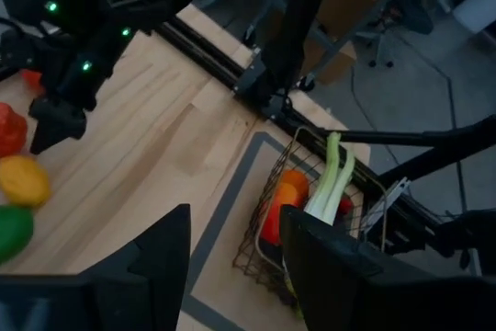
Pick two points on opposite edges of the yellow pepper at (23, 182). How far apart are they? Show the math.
Actual size: about 6.4 cm
Edge pixels: (23, 156), (23, 205)
Apparent size = 205 - 156 = 49 px
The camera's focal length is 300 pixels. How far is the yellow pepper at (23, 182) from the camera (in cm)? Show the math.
Depth = focal length * actual size / apparent size = 300 * 6.4 / 49 = 39.2 cm
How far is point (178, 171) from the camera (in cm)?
54.0
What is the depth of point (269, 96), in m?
0.682
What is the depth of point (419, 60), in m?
3.971
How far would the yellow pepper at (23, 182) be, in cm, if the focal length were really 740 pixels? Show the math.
Depth = focal length * actual size / apparent size = 740 * 6.4 / 49 = 96.7 cm
